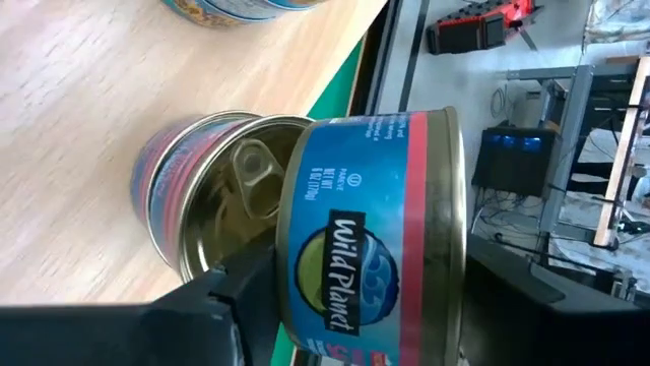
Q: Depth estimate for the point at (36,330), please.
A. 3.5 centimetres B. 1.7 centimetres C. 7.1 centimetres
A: A. 3.5 centimetres
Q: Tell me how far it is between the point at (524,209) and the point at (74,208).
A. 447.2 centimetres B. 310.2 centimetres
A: B. 310.2 centimetres
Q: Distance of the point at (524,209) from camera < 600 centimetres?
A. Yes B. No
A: A. Yes
